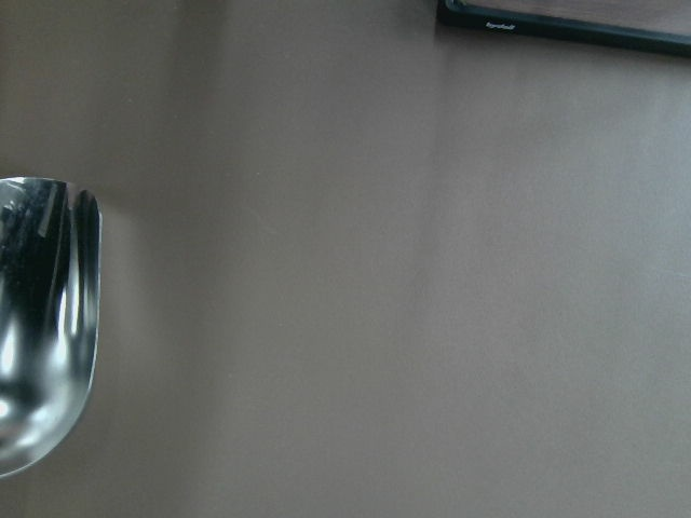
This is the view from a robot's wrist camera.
**Question:** Range to the point at x=286, y=84? Measure in cm. A rough figure will do. Number only.
**Answer:** 28

**Question:** please estimate depth for the point at x=632, y=328
Measure in cm. A rough figure will do. Number only.
**Answer:** 29

**Question:** Could you check if the point at x=232, y=121 is closer to the camera than 48 centimetres? Return a boolean.
**Answer:** true

**Question:** From this vantage point, how far off is the point at x=434, y=324? Measure in cm. A rough figure will do. Number only.
**Answer:** 29

**Question:** How much is the distance from the point at x=286, y=84 to the point at x=396, y=67? Measure in cm. A rough figure will do. Number only.
**Answer:** 6

**Question:** In this picture, how far from the camera is the point at x=396, y=67? Measure in cm. A rough figure will do. Number only.
**Answer:** 28

**Question:** How far into the scene is the point at x=98, y=59, counting from the camera? Measure in cm. A rough figure will do. Number only.
**Answer:** 27

**Question:** How far is the point at x=167, y=460 from where the picture was taken? Measure in cm. A rough figure will do. Number only.
**Answer:** 28

